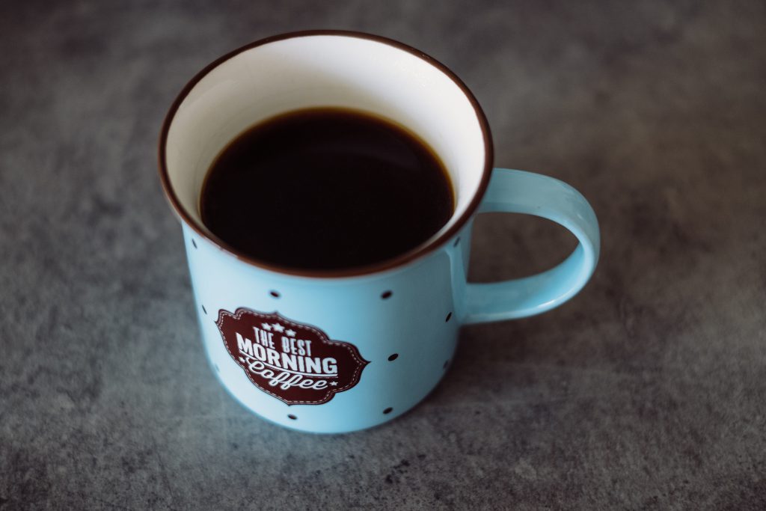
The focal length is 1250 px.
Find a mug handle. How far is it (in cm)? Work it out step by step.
Location: (552, 279)
Endpoints: (515, 317), (556, 179)
Apparent size = √((556 − 515)² + (317 − 179)²) = 144 px
Physical size ≈ 4.1 cm
Distance from the camera = focal length × physical size ÷ apparent size = 1250 × 4.1 ÷ 144 = 35.6 cm
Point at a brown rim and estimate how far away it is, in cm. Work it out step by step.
Location: (342, 271)
Endpoints: (161, 154), (489, 170)
Apparent size = √((489 − 161)² + (170 − 154)²) = 328 px
Physical size ≈ 8.4 cm
Distance from the camera = focal length × physical size ÷ apparent size = 1250 × 8.4 ÷ 328 = 32.0 cm
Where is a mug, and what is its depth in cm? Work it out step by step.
Location: (377, 304)
Endpoints: (294, 34), (405, 411)
Apparent size = √((405 − 294)² + (411 − 34)²) = 393 px
Physical size ≈ 11.0 cm
Distance from the camera = focal length × physical size ÷ apparent size = 1250 × 11.0 ÷ 393 = 35.0 cm
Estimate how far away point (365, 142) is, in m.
0.381
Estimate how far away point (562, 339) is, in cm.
40.4
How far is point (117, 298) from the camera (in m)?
0.411
